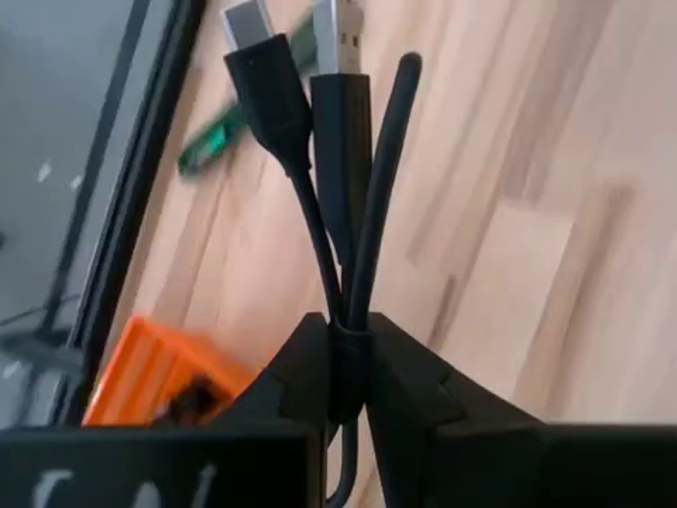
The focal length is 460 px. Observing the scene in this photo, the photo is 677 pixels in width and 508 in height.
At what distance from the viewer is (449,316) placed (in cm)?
28.0

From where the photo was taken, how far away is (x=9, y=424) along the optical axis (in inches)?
59.64

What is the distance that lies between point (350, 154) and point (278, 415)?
0.06 metres

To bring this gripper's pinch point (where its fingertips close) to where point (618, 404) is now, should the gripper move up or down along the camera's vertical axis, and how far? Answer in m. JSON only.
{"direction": "down", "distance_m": 0.059}

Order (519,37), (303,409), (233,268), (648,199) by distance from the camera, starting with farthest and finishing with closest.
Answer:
(233,268)
(519,37)
(648,199)
(303,409)

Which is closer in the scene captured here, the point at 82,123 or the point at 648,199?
the point at 648,199

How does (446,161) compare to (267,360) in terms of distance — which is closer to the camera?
(446,161)

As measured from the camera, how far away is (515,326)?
0.878 ft

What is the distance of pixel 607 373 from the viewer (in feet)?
0.83

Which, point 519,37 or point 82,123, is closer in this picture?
point 519,37

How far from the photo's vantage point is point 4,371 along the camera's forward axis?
1.54 m

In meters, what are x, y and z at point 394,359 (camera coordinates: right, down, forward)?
(0.010, 0.018, 0.081)

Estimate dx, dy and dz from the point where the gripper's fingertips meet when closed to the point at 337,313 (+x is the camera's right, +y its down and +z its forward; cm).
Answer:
(-0.2, -0.7, -0.7)

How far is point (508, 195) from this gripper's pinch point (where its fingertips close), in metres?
0.20

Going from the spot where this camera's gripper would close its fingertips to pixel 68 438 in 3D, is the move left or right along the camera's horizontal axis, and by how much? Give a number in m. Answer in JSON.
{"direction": "left", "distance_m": 0.023}

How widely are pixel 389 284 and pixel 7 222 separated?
1.83 m

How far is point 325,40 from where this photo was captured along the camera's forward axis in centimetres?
9.4

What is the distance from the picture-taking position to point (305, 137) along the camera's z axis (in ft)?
0.32

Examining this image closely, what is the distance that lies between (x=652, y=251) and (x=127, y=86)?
5.262ft

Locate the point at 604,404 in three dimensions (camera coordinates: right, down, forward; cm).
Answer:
(14.1, 8.0, 25.1)

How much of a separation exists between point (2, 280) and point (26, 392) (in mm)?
427

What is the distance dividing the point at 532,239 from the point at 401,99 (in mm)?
206

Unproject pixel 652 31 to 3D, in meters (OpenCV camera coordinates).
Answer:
(0.169, -0.120, 0.258)

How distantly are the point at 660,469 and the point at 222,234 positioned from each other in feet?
1.05

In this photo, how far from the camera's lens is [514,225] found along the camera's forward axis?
0.27 m

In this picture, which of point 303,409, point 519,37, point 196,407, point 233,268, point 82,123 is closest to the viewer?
point 303,409

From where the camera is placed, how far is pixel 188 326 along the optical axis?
34.0cm
